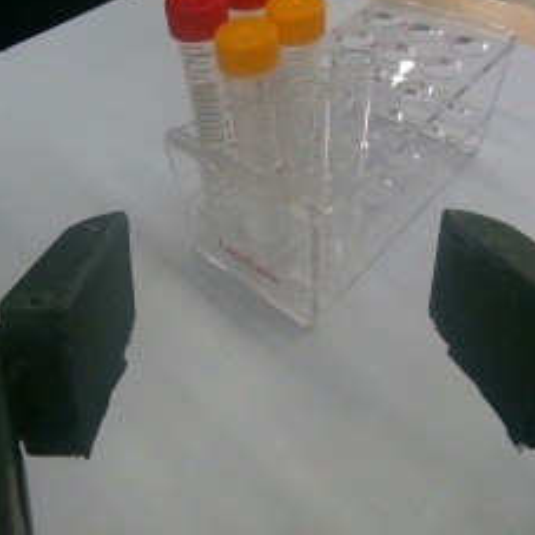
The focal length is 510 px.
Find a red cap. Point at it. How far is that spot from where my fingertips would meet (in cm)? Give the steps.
Where the fingertips would meet: pixel (287, 281), depth ≈ 11.2 cm
Red cap: pixel (196, 1), depth ≈ 16.8 cm
Ahead = object depth − fingertip depth = 16.8 − 11.2 = 5.6 cm
Right of the fingertips ≈ -2.5 cm
Down from the fingertips ≈ -8.9 cm
Straight-line distance = √(ahead² + right² + down²) = √(5.6² + (-2.5)² + (-8.9)²) = 10.8 cm
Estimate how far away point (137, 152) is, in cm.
32.4
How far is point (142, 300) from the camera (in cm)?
24.8
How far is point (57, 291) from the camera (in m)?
0.073
